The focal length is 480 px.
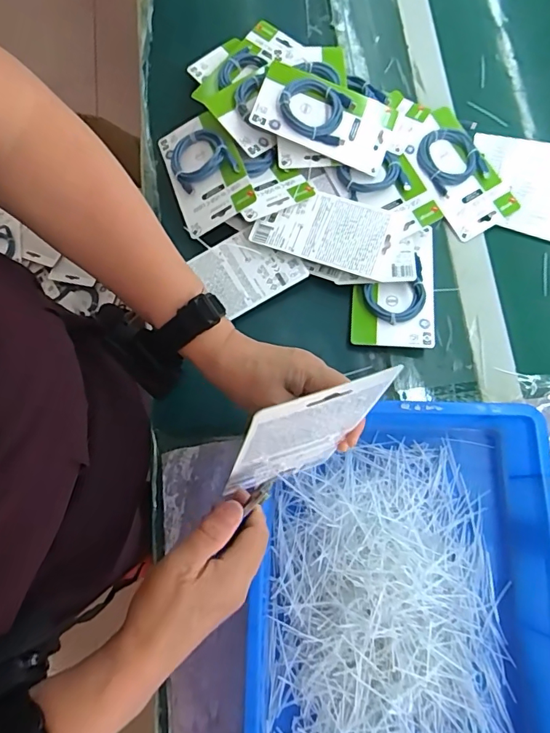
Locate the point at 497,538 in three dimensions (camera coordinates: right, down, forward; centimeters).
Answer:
(24.3, 18.9, 52.2)

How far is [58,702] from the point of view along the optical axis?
0.275 meters

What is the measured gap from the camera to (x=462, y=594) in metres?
0.482

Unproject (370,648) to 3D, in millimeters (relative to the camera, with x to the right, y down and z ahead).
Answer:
(92, 273, 462)

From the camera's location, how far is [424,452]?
1.760ft

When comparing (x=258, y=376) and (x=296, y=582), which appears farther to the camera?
(x=296, y=582)

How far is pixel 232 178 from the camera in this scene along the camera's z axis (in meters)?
0.613

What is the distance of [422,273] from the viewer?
60.3cm

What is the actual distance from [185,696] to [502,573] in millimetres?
350

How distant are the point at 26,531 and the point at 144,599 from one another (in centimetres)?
8.5

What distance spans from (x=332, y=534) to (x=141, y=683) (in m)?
0.245

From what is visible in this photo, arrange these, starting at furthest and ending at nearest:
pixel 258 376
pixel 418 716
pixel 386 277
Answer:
pixel 386 277
pixel 418 716
pixel 258 376

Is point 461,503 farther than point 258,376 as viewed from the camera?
Yes

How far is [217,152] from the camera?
2.044 feet

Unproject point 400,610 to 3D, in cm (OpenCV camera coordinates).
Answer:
(12.2, 23.9, 46.6)

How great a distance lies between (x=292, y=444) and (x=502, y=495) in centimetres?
31.4

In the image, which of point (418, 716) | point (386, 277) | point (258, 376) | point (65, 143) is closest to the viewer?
point (65, 143)

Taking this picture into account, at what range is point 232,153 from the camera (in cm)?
61.9

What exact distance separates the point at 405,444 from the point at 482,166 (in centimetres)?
39.1

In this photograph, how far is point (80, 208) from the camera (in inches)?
12.49

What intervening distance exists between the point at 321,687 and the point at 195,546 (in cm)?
26.1

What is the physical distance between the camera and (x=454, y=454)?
53.8 centimetres
